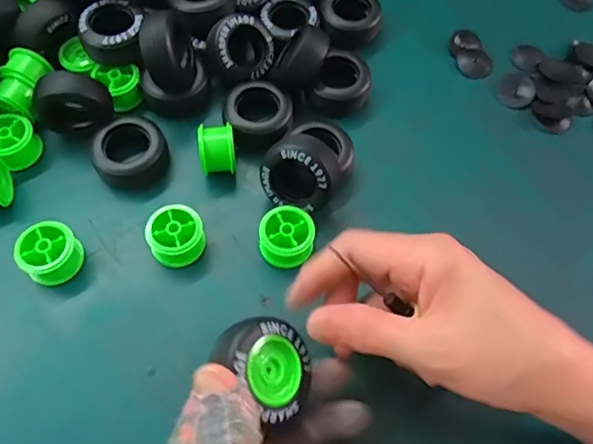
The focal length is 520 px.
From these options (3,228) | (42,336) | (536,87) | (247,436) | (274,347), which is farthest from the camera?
(536,87)

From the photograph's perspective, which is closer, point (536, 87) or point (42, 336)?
point (42, 336)

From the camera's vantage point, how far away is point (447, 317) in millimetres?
233

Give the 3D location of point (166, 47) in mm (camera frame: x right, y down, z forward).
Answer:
(-83, -112, 337)

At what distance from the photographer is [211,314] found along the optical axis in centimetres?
32.1

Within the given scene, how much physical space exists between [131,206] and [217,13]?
0.156 meters

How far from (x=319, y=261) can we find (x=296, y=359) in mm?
50

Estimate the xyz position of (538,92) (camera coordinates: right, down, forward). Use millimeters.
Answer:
(186, -100, 404)

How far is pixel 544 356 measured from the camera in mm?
223

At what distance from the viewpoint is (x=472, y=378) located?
0.229m

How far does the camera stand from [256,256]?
33.8cm

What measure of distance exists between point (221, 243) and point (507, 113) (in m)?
0.238

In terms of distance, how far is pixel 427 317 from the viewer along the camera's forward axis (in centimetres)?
24.3

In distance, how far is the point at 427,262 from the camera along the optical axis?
0.796 ft

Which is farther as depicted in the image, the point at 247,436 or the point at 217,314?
the point at 217,314

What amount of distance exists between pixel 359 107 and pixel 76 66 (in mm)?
212

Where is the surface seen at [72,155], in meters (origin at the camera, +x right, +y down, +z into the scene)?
(-0.159, -0.048, 0.373)

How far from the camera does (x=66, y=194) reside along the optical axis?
356 mm

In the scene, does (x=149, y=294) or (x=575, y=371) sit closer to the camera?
(x=575, y=371)

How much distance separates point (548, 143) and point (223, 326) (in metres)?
0.273

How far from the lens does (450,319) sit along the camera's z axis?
23.1 cm

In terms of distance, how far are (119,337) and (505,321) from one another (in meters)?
0.213

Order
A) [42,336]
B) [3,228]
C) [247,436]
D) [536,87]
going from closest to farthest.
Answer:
[247,436] < [42,336] < [3,228] < [536,87]
